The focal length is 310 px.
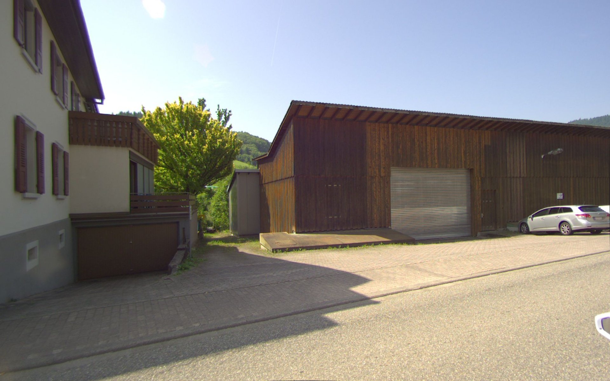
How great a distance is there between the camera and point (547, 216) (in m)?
16.8

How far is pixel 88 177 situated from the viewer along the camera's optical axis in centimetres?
1234

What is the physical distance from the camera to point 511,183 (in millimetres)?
21427

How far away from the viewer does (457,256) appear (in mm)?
8349

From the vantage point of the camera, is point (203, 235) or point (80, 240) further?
point (203, 235)

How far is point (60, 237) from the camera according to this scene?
34.8 ft

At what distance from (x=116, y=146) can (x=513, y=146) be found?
77.8 feet

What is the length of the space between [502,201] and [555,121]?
6400 millimetres

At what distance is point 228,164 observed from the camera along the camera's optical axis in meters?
27.4

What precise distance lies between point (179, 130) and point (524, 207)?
25.7 meters

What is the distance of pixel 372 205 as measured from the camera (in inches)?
705

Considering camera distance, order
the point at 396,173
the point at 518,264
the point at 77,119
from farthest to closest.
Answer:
the point at 396,173 → the point at 77,119 → the point at 518,264

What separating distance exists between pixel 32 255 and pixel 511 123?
24976mm

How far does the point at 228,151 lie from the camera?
2492 cm

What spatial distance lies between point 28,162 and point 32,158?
0.13 m

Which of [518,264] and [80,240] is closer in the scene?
[518,264]

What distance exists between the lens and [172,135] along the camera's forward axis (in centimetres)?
2483

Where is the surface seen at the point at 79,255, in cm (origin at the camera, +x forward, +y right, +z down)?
(1231, -895, 238)

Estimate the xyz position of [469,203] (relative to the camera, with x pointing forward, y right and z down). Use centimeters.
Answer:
(2049, 1064, 64)

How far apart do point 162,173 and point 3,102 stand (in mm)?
19523

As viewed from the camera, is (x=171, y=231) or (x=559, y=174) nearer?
(x=171, y=231)

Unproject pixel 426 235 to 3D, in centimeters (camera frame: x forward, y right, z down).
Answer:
(1949, 743, 253)

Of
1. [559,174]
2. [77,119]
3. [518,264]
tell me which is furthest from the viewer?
[559,174]
